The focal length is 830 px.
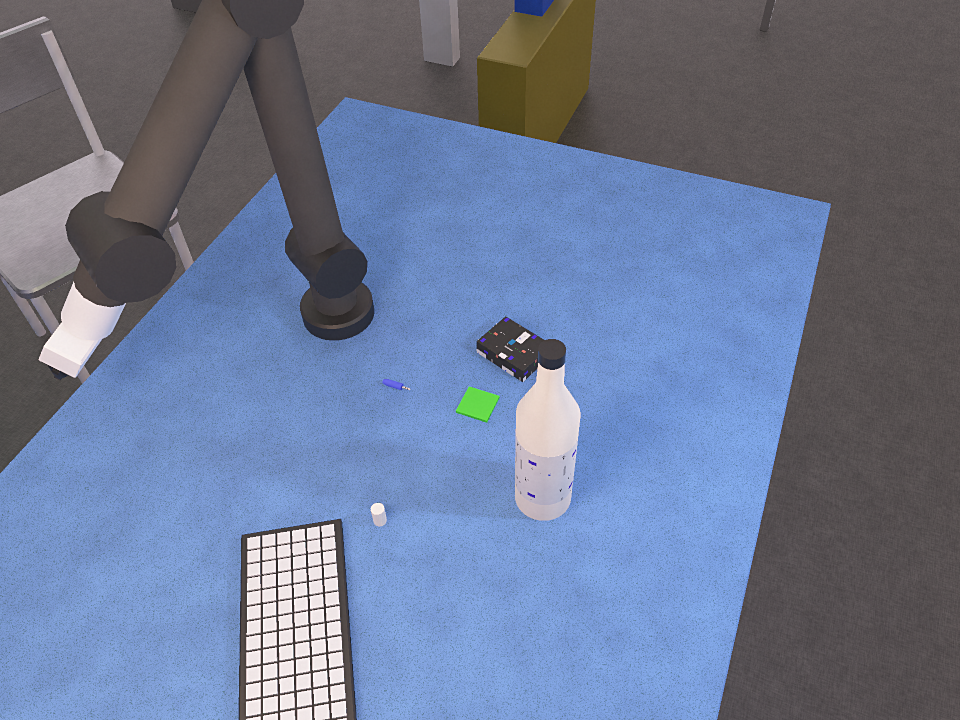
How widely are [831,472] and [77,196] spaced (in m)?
2.115

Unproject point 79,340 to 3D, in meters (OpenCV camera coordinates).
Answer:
(-0.486, -0.024, 1.008)

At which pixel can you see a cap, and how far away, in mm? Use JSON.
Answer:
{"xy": [378, 514], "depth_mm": 1076}

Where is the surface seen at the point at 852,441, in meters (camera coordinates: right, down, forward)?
(0.989, 0.216, 2.207)

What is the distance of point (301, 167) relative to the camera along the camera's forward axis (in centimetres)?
108.4

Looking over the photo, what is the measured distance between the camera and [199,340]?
1.323 metres

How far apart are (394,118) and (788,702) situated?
4.882 feet

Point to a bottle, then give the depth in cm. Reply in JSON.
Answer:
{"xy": [546, 439], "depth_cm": 95.7}

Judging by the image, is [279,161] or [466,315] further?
[466,315]

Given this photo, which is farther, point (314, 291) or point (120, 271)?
point (314, 291)

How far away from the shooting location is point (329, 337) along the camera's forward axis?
1306 mm

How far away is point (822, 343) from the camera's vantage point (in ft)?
7.978

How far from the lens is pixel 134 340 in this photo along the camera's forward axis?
4.351 feet

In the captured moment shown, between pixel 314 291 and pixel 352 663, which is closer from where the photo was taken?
pixel 352 663

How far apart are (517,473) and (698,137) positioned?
94.30 inches

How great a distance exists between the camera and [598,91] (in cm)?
332.1

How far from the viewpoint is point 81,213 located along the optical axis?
0.915 m

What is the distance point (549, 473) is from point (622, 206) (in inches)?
26.56

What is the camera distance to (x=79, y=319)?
3.229ft
